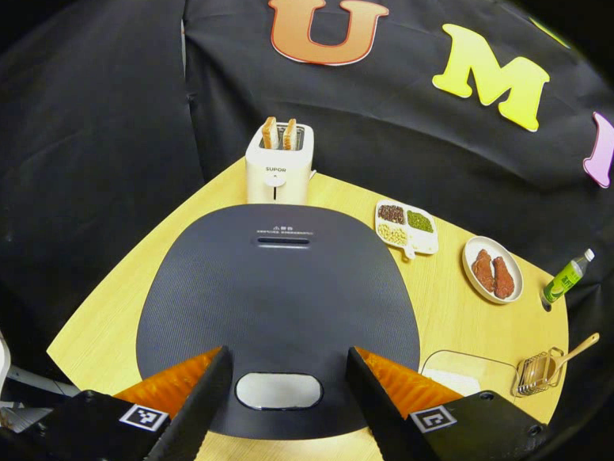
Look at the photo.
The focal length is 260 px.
**Question:** At what distance from the camera does the spot at (325, 288) appear?
**Answer:** 18.9 cm.

**Question:** At what distance from the camera does the spot at (350, 109) appear?
**Answer:** 59.2 cm.

**Question:** At what distance from the camera does the spot at (125, 148) appear?
**Answer:** 56.1 cm.

**Question:** At what distance from the camera does the spot at (488, 184) appear?
**Answer:** 58.8 cm.

**Question:** At what distance from the camera does the spot at (225, 280) appear?
**Answer:** 18.3 cm.

